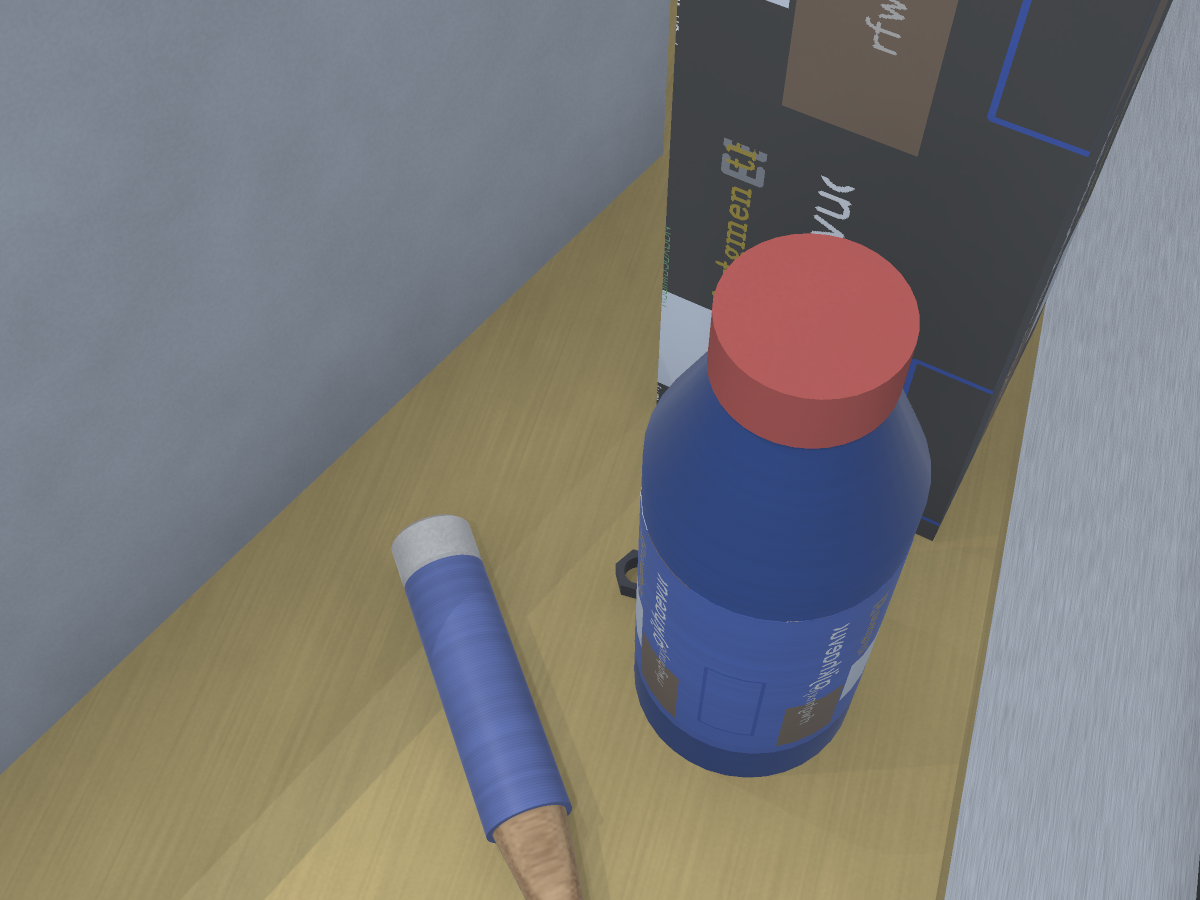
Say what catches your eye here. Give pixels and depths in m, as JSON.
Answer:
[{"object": "marker", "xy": [489, 706], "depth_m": 0.300}]

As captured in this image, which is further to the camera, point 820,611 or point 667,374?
point 667,374

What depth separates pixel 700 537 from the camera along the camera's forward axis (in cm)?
23.4

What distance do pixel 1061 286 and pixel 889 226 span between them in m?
1.11

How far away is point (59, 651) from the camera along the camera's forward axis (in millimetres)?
303

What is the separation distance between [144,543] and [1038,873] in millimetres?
881

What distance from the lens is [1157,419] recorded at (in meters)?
1.24

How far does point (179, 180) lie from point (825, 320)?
117 millimetres

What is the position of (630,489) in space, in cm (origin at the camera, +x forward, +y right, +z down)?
(34.8, 0.7, 0.9)

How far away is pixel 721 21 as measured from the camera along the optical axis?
246mm

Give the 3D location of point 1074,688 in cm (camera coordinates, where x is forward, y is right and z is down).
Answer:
(110.8, 36.1, 18.1)

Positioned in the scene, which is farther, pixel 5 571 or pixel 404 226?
pixel 404 226

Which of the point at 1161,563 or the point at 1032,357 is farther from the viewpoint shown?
the point at 1161,563

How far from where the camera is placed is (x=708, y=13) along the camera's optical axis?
9.68 inches

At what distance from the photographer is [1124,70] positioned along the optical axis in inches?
8.57

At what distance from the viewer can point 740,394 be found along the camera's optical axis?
0.21 meters

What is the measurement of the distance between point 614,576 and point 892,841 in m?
0.08

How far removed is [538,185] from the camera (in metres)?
0.36
